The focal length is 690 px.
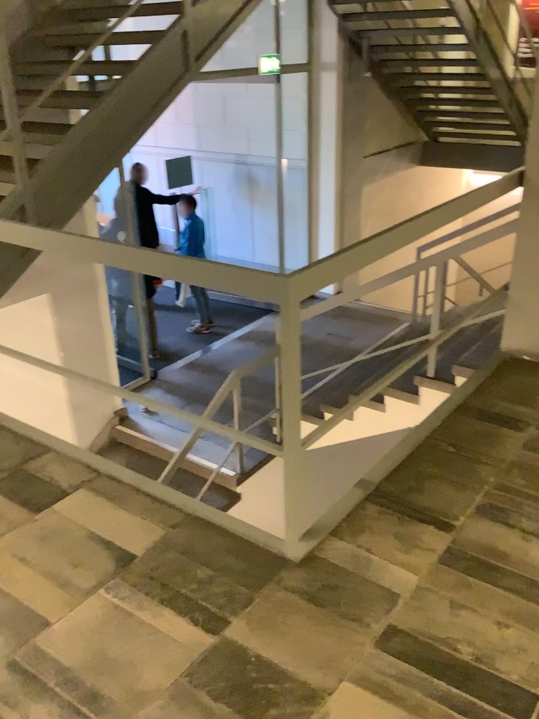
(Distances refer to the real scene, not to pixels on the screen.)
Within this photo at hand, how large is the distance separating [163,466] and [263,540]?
50 centimetres

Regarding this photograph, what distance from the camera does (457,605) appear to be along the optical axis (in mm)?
1940

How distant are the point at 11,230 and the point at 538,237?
89.1 inches

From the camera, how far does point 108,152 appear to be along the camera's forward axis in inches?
150

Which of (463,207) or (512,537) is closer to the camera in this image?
(512,537)

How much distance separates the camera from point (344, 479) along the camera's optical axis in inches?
95.9

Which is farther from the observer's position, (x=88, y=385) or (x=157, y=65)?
(x=157, y=65)

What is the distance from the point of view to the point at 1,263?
11.0 feet

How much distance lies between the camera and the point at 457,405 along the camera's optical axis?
297cm

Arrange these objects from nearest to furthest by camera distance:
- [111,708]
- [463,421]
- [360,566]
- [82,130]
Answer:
[111,708] < [360,566] < [463,421] < [82,130]

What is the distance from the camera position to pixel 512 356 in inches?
133

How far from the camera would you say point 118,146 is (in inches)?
152

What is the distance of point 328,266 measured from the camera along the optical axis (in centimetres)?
197

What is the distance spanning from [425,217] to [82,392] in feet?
4.77

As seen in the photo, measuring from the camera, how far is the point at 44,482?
8.37 ft

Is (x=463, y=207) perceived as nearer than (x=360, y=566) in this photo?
No

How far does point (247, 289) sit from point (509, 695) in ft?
4.05

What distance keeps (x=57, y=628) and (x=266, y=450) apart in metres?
0.80

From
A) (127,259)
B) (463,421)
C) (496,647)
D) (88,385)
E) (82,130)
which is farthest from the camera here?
(82,130)

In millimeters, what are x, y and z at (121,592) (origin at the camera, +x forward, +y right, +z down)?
(2021, -433, 683)

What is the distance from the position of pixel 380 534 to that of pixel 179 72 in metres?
3.13

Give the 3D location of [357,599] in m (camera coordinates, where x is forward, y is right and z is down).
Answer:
(1.98, 0.25, 0.69)

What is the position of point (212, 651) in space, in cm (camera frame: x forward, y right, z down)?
(182, -15, 77)
